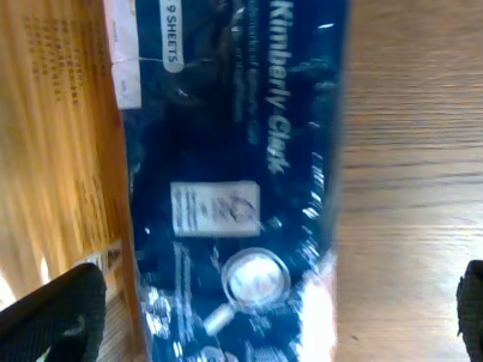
From the fingertips, how far forward (along the gripper axis) is the orange biscuit pack at (24, 122) in cm?
Answer: 2.9
Robot, how far up or down in your own frame do you need to shift to line up with the orange biscuit pack at (24, 122) in cm? Count down as positive.
Answer: -3.1
Could you tell me how far to the left or right the orange biscuit pack at (24, 122) is from the fingers in cm? Use signs: + is left.
Answer: 7.5
